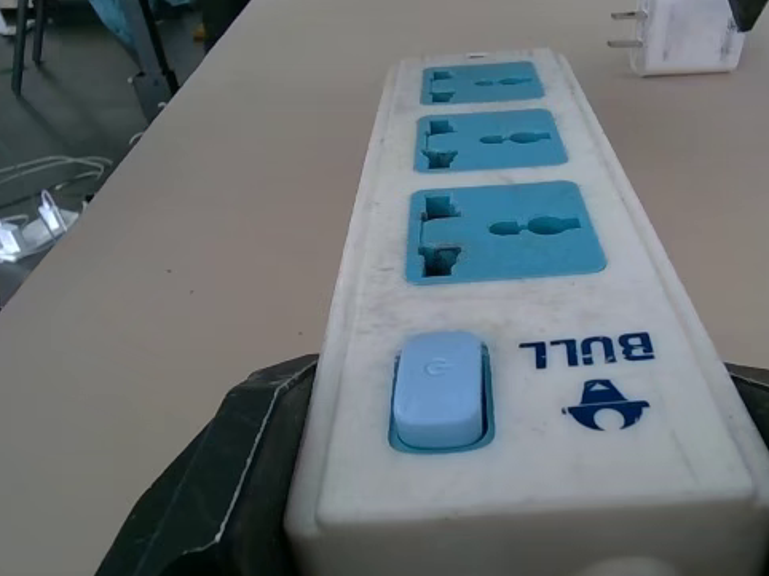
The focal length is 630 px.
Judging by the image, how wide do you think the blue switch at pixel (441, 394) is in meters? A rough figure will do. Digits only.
0.01
